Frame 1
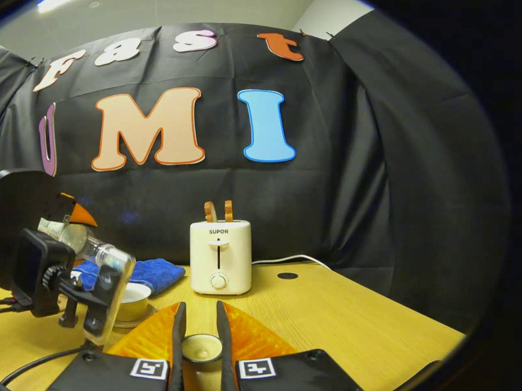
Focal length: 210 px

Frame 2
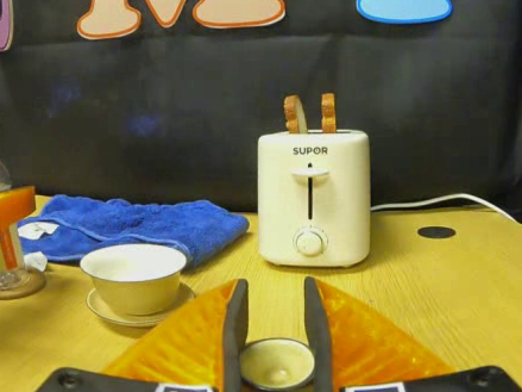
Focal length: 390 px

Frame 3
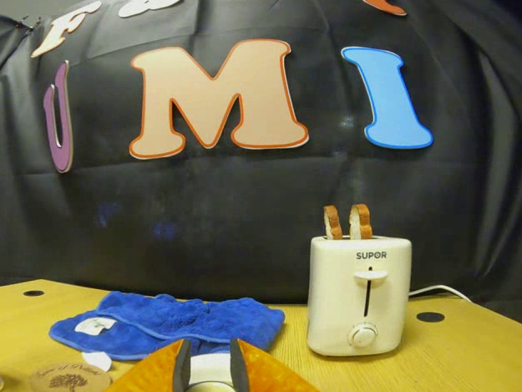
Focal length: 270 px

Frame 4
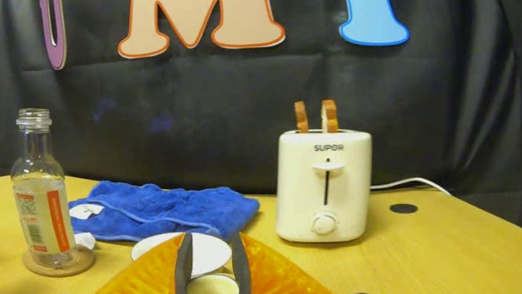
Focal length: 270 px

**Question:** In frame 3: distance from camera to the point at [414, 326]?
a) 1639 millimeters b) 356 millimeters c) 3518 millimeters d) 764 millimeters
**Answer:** b

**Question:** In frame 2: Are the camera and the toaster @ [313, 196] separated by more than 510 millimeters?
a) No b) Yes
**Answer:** a

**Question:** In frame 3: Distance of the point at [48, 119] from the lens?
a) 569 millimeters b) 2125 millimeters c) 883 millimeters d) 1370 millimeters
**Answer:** a

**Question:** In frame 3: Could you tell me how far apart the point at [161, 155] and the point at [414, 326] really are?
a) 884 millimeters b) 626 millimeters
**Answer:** b

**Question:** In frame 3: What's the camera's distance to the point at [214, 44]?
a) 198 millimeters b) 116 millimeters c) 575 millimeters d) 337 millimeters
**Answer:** c

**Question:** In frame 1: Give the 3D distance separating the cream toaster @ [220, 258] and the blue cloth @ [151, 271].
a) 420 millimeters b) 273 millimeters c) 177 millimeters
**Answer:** c

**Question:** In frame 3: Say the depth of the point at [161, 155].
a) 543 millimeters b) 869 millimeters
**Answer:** a

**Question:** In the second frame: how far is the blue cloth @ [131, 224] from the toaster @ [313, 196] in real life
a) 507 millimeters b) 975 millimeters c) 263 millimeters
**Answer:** c

